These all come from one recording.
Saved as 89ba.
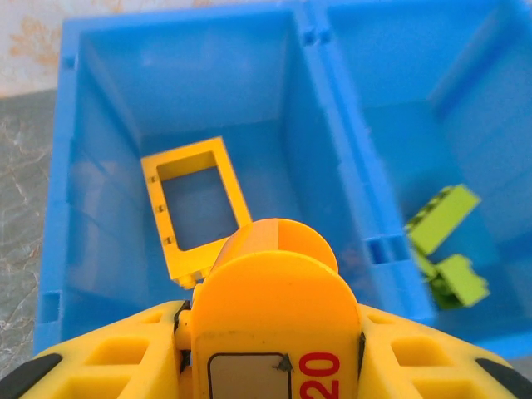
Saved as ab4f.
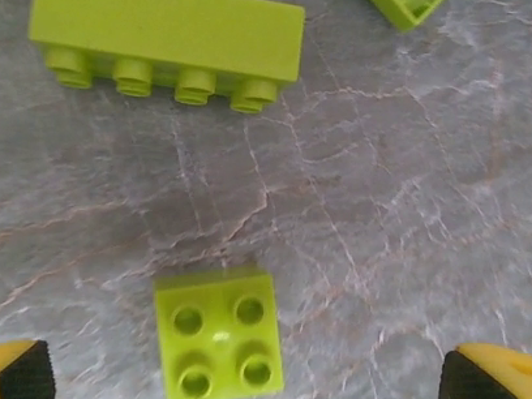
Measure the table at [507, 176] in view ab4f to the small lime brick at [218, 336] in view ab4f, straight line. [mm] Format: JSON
{"value_mm": 111}
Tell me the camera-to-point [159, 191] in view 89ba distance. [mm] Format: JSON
{"value_mm": 237}
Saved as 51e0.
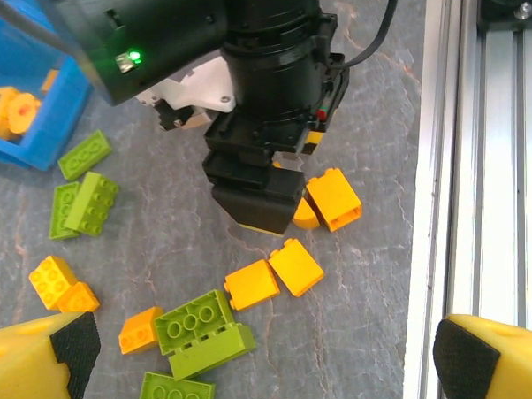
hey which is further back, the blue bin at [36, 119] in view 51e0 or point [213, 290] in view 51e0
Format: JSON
{"value": "blue bin at [36, 119] in view 51e0"}
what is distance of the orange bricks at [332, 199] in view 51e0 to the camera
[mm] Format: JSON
{"value_mm": 290}
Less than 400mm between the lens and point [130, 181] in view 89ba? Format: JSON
{"value": true}
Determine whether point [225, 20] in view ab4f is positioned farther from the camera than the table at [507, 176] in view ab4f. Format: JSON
{"value": false}
